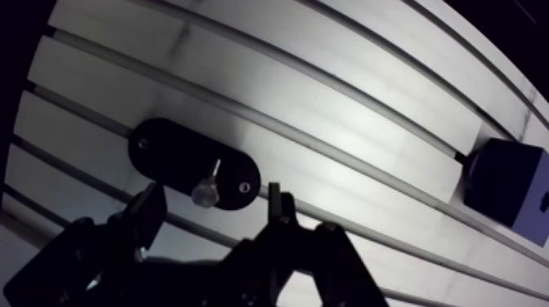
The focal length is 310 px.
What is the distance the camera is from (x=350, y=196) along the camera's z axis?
25.1 cm

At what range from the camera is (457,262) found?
11.02 inches

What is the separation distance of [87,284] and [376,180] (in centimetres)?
22.1

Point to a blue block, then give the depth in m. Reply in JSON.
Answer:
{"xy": [502, 189], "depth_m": 0.221}

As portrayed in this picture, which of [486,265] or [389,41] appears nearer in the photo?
[389,41]

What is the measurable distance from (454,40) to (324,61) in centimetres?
13.3

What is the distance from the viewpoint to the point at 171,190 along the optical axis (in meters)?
0.233

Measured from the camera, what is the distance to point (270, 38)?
0.723ft

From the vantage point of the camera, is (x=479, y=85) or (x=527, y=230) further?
(x=479, y=85)

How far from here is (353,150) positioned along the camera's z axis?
0.243 m

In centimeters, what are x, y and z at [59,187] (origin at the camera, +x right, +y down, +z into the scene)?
(-18.1, 2.2, 22.2)

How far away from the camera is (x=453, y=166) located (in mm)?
258

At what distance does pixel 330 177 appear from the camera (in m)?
0.246

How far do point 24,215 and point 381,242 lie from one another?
0.336m

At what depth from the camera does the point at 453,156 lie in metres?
0.266

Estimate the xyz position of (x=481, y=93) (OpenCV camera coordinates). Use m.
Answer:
(0.204, -0.067, 0.248)

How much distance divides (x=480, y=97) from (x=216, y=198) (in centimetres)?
25.9

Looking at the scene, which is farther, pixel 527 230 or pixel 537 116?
pixel 537 116
